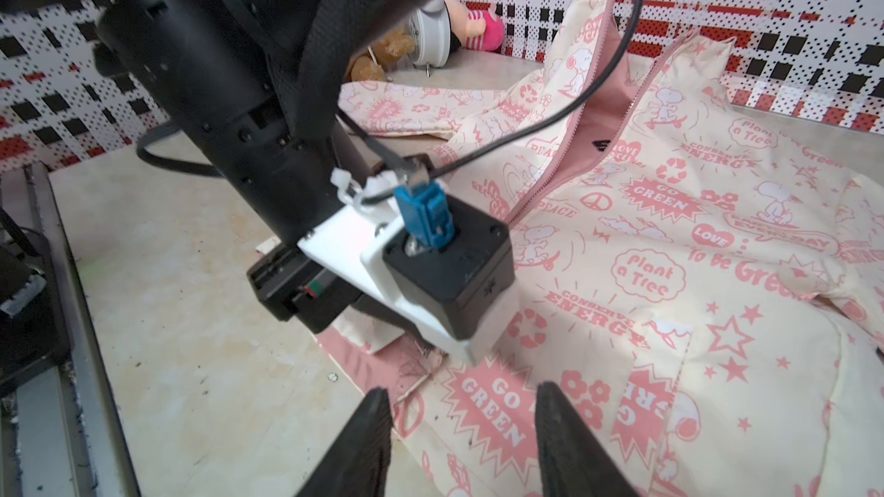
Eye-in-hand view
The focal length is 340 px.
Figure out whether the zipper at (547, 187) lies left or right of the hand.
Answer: right
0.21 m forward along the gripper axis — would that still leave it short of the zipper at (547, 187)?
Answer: yes
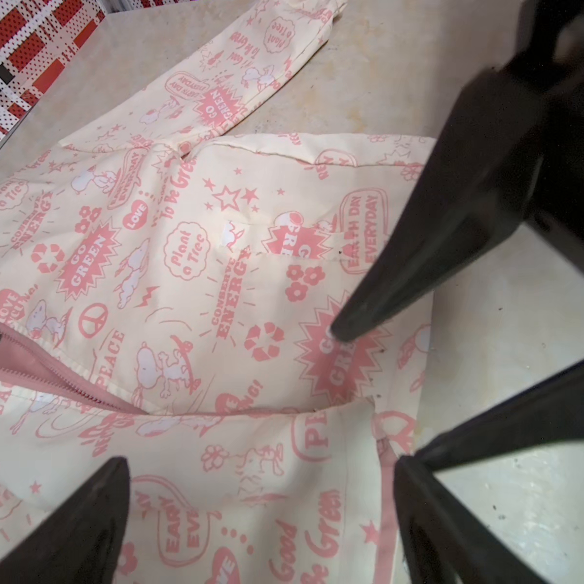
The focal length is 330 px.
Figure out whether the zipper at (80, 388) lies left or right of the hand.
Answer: left
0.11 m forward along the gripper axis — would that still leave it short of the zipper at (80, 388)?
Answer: yes
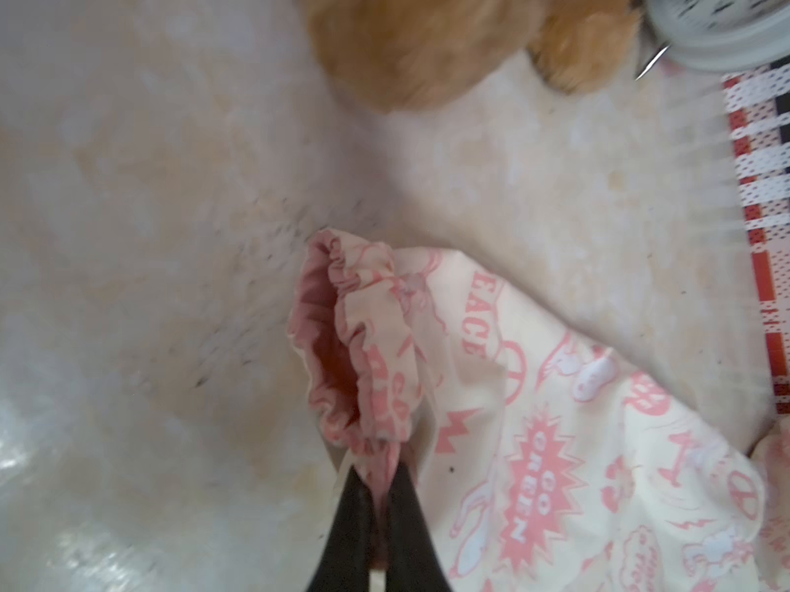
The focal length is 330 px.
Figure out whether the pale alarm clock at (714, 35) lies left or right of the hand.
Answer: right
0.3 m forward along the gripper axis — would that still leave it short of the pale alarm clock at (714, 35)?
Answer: no
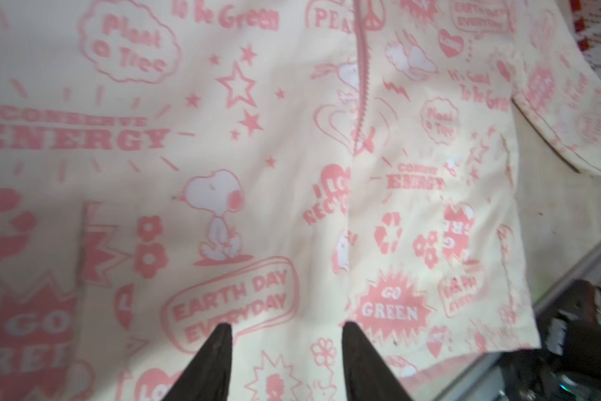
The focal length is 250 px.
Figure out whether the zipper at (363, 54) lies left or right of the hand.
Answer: right
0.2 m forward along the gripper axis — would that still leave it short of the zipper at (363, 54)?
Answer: no
